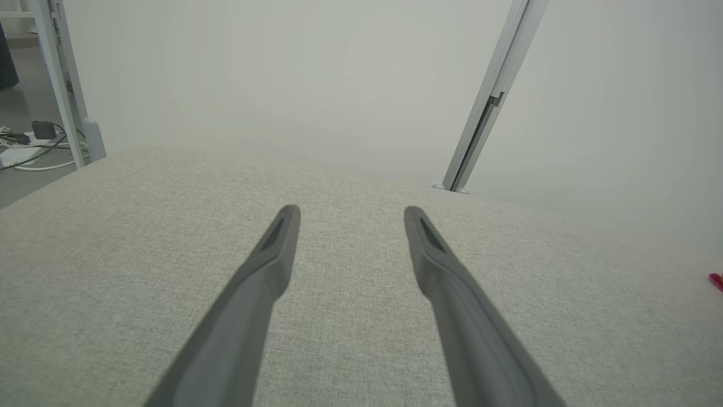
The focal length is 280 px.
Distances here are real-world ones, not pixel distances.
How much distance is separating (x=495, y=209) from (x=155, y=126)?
0.836m

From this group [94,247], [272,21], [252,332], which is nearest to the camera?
[252,332]

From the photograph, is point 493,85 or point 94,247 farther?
point 493,85

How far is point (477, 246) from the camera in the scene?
0.319 m

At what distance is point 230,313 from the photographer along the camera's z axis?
63 millimetres

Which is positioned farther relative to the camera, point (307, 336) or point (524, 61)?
point (524, 61)

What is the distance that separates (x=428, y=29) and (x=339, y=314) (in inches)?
23.71

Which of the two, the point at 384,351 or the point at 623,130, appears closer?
the point at 384,351

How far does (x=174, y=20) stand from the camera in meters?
0.598

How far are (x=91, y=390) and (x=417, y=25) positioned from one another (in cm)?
69.6

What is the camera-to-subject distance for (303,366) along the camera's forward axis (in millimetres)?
176

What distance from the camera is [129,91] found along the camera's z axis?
680 millimetres

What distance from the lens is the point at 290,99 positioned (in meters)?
0.672

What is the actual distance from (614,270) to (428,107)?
47.6 cm

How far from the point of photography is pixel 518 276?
0.932 ft

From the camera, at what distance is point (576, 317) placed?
9.85 inches

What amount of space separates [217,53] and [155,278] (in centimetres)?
59.9

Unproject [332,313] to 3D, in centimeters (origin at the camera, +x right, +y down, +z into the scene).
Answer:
(-2.3, 9.1, 21.1)

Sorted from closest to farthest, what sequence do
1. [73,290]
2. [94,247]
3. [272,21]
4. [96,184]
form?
[73,290] → [94,247] → [96,184] → [272,21]

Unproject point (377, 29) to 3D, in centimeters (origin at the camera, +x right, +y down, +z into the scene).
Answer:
(3.3, -35.5, 59.0)

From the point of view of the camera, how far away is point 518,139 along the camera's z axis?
2.277 ft

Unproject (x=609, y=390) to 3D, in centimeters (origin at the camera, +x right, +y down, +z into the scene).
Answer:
(18.5, 14.7, 19.6)

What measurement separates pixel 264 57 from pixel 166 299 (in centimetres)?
58.8
